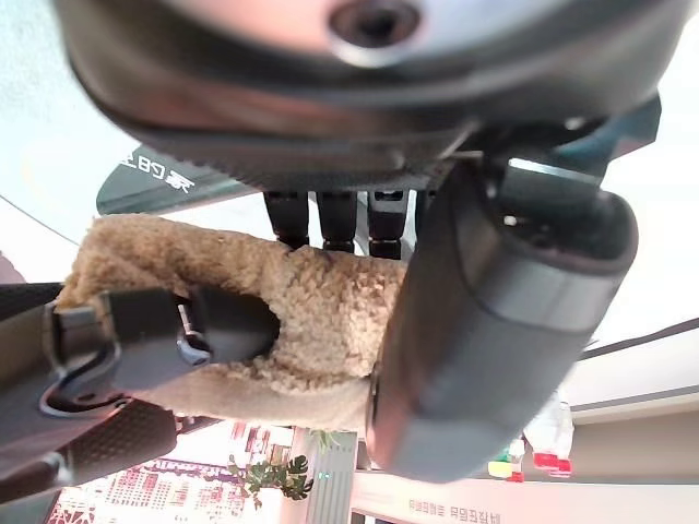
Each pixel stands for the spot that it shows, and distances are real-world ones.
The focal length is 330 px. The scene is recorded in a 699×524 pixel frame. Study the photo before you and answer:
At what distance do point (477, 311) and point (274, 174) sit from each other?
0.182ft

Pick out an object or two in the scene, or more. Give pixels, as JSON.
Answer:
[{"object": "cloth", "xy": [322, 312]}]

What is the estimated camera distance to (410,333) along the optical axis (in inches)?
2.88

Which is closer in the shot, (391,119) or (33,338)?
(391,119)

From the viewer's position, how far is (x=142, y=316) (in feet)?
0.338

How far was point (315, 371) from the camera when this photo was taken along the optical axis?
123 mm

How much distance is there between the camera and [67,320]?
9.7cm

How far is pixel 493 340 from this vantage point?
0.058 metres

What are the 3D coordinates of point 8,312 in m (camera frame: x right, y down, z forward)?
(-0.162, 0.017, 0.147)

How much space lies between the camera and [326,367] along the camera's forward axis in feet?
0.401

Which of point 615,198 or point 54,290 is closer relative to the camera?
point 615,198

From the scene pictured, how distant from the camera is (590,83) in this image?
47 mm

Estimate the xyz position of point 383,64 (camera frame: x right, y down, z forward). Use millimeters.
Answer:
(3, -32, 50)

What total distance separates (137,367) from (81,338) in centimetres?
1.7

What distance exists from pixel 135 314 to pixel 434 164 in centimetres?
9.8

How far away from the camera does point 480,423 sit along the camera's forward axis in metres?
0.073

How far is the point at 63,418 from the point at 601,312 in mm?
142

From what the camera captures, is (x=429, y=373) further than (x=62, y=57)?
No
